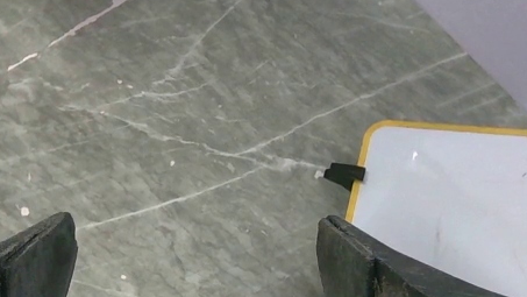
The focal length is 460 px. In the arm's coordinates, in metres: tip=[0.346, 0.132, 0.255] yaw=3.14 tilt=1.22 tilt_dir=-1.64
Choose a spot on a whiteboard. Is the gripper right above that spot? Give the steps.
Whiteboard: at (472, 200)
Going straight down, the gripper lands at: (154, 284)
Gap right in the picture ≈ 0.249 m
Gap up in the picture ≈ 0.064 m
Picture right, in the arm's axes = (cos(yaw), sin(yaw)) = (cos(3.14), sin(3.14)) = (-1.000, 0.002)
Picture up, in the arm's axes = (-sin(yaw), cos(yaw)) = (-0.002, -1.000)
Move = gap right * picture right + gap up * picture up = 0.249 * (-1.000, 0.002) + 0.064 * (-0.002, -1.000) = (-0.249, -0.064) m
Target = tip + move = (0.346, 0.132) + (-0.249, -0.064) = (0.097, 0.068) m
Distance to move = sqrt((-0.249)^2 + (-0.064)^2) = 0.257 m
Lined up (within 0.02 m)? 0.257 >= 0.02, so no
